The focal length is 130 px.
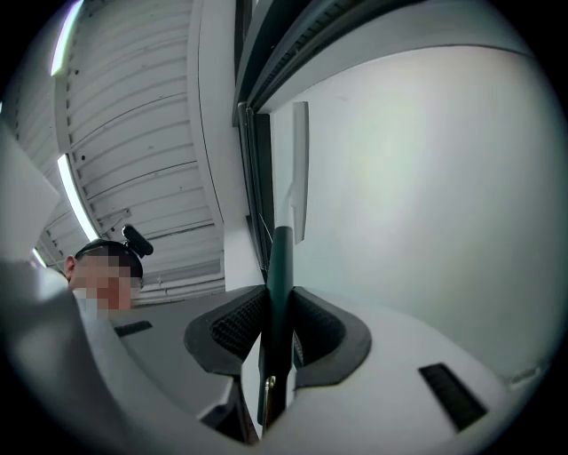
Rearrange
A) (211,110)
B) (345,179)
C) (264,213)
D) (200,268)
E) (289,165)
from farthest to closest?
(200,268)
(211,110)
(264,213)
(289,165)
(345,179)

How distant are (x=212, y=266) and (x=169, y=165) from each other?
1.527 metres

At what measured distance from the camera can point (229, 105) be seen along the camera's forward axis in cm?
83.1

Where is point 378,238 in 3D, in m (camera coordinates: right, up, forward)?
(0.128, -0.020, 0.153)

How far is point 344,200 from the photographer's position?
20.2 cm

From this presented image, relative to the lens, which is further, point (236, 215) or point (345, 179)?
point (236, 215)

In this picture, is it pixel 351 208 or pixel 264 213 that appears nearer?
pixel 351 208

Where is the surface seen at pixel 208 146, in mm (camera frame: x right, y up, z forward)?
(-627, 659, 976)

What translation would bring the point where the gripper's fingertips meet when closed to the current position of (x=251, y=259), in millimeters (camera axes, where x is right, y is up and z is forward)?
(-211, -217, 847)

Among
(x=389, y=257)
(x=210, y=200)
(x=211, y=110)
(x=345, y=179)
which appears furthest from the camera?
(x=210, y=200)

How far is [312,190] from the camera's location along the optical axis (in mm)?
288

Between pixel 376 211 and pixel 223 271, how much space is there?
1892 mm

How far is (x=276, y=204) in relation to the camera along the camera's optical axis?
1.899 ft

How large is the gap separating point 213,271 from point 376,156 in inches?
86.34

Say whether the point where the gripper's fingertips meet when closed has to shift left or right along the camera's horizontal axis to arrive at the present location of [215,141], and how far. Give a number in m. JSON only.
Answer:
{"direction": "left", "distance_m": 0.553}

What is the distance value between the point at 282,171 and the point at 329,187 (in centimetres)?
24.6

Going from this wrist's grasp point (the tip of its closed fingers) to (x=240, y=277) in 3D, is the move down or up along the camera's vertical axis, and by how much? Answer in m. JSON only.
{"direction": "down", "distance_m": 0.303}

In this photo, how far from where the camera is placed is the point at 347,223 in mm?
207

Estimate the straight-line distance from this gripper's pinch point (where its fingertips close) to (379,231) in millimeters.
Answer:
147

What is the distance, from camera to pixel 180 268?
5.811 feet

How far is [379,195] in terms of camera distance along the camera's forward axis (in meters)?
0.141

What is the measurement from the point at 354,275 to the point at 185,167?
1.646 meters

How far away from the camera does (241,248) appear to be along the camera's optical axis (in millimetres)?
1056

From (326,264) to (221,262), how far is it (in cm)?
188.4

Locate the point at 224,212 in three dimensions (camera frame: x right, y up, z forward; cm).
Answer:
(-60.3, 10.8, 135.0)

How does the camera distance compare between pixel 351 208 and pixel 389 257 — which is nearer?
pixel 389 257

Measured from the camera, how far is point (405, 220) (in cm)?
11.5
